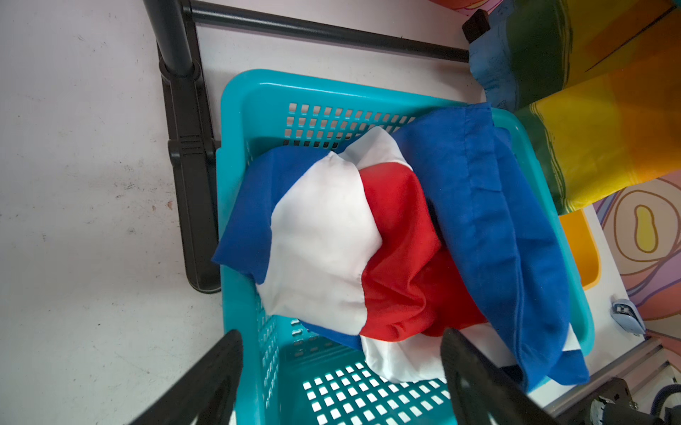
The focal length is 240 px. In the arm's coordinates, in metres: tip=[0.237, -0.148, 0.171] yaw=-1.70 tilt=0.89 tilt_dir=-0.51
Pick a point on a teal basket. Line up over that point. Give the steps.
Teal basket: at (258, 96)
Where the gripper would land: (298, 326)
Error right in the image ~ -0.042 m
Error up in the image ~ 0.154 m
Image right, in the arm's axes = (cos(yaw), sin(yaw)) = (cos(-1.70), sin(-1.70)) = (-0.129, -0.992)
Image up, in the arm's axes = (-sin(yaw), cos(yaw)) = (0.992, -0.129)
Move = error right * image right + error up * image up = -0.042 * (-0.129, -0.992) + 0.154 * (0.992, -0.129) = (0.158, 0.022) m
Target = tip + move = (0.237, -0.148) + (0.158, 0.022) = (0.395, -0.126) m
Distance to move = sqrt(0.158**2 + 0.022**2) = 0.160 m
Already lined up (within 0.02 m)? 0.160 >= 0.02, so no
